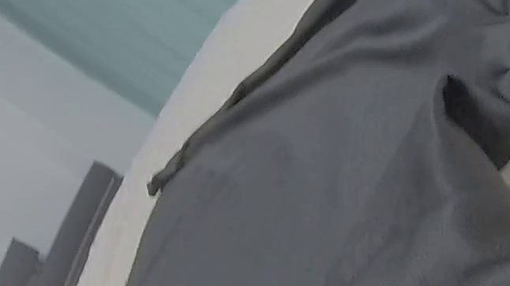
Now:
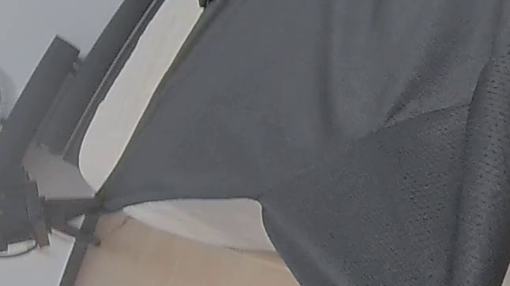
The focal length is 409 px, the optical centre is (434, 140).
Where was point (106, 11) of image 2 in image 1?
[61, 206]
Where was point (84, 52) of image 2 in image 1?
[43, 251]
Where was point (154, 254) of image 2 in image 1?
out of view
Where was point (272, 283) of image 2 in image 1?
out of view
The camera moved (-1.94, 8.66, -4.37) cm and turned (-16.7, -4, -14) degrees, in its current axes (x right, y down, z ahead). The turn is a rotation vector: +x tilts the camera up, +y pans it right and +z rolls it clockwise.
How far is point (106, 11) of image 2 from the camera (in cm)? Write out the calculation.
Same point in image 1: (61, 206)
Lens distortion: too large to triangulate
Depth by eye ≈ 195.1 cm
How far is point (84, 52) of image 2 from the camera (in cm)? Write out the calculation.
Same point in image 1: (43, 251)
Lens distortion: too large to triangulate
Depth by eye ≈ 186.8 cm
